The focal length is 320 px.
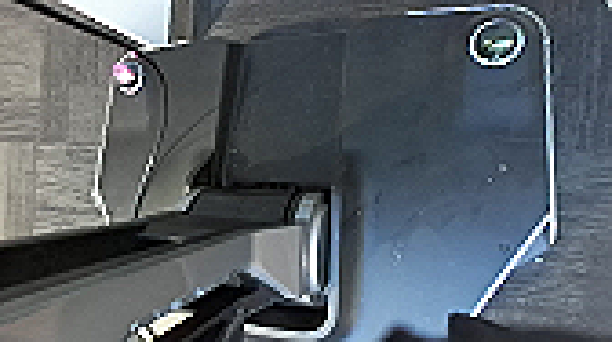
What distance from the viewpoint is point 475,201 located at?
0.36m

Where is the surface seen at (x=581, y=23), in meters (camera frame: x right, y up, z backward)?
(0.487, 0.256, -0.540)

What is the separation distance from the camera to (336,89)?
471 mm

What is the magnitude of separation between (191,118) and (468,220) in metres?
0.41

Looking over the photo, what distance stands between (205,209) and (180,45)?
0.31 m

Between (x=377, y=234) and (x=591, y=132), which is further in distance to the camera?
(x=591, y=132)

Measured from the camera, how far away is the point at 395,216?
0.39m

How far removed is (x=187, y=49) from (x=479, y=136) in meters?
0.45

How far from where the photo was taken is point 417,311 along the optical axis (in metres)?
0.36

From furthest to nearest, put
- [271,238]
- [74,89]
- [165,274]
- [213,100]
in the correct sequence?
[74,89] → [213,100] → [271,238] → [165,274]

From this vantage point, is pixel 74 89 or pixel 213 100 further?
pixel 74 89

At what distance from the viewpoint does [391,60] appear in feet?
1.37

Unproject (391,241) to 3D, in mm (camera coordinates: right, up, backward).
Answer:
(114, -84, -384)

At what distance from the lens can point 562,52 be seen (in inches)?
21.81

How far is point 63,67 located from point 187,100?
28.17 inches

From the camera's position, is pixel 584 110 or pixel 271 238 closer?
pixel 271 238

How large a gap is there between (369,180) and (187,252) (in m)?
0.27

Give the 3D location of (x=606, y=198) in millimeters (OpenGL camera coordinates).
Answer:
(519, -43, -528)

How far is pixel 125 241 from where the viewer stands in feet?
0.83

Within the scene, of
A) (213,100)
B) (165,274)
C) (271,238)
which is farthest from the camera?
(213,100)

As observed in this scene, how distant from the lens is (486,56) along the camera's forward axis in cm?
37.4

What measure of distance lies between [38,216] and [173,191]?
2.727ft

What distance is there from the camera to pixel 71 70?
3.081ft
